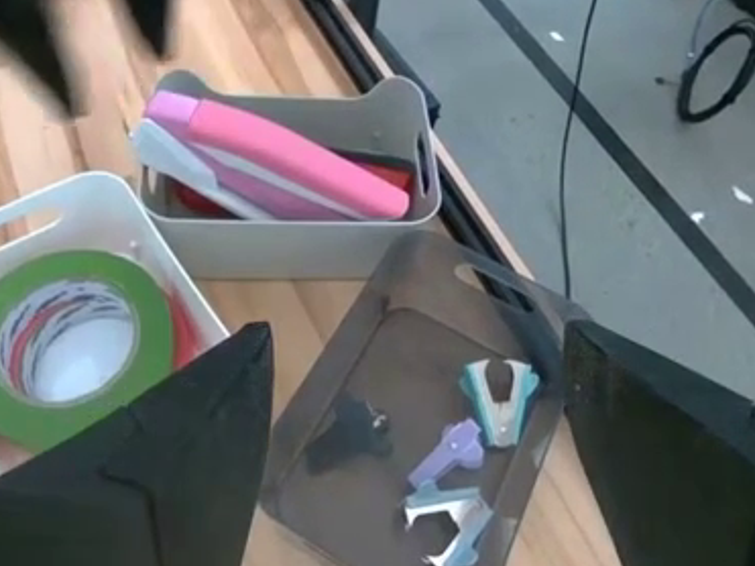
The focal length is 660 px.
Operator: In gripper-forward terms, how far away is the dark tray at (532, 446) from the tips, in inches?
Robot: 9.5 in.
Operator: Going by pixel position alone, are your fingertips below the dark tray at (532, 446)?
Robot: No.
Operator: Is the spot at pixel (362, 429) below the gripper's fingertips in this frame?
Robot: Yes.
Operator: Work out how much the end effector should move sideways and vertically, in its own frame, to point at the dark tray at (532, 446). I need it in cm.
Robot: 9.4 cm to the right, 21.2 cm down.
